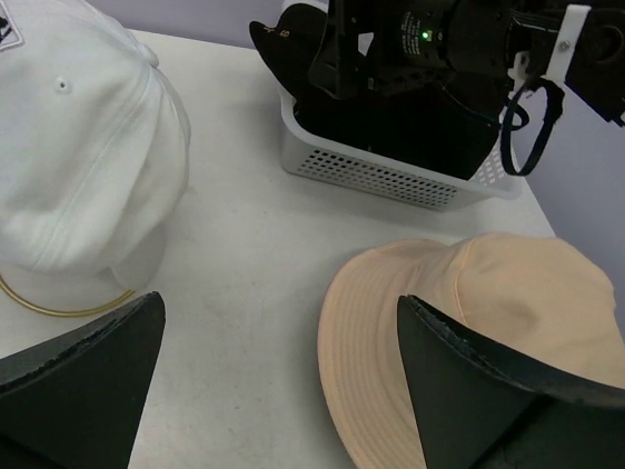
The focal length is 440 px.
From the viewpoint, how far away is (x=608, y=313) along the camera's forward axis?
281 millimetres

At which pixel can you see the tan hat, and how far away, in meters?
(533,302), 0.279 meters

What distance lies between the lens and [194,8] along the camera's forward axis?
601 mm

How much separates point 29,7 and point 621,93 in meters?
0.32

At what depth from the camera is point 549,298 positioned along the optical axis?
280mm

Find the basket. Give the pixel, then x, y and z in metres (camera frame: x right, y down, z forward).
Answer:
[388, 180], at (0.097, -0.069, 0.568)

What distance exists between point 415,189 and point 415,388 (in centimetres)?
48.1

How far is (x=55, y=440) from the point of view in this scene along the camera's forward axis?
7.9 cm

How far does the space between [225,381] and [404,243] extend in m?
0.23

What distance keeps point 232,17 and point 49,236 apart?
499 mm

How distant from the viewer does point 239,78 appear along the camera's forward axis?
629mm

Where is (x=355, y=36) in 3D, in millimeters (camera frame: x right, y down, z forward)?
(34, -161, 361)

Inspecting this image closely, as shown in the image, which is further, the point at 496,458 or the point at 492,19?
the point at 492,19

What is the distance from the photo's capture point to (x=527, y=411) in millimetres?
65

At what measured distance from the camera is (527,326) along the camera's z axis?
275mm

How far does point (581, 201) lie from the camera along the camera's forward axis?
0.79m

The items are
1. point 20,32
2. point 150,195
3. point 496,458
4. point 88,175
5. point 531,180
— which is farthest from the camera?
point 531,180

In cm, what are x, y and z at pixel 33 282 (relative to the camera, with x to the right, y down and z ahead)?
(-25.4, 4.4, 38.4)

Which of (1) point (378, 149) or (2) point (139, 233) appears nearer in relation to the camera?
(2) point (139, 233)
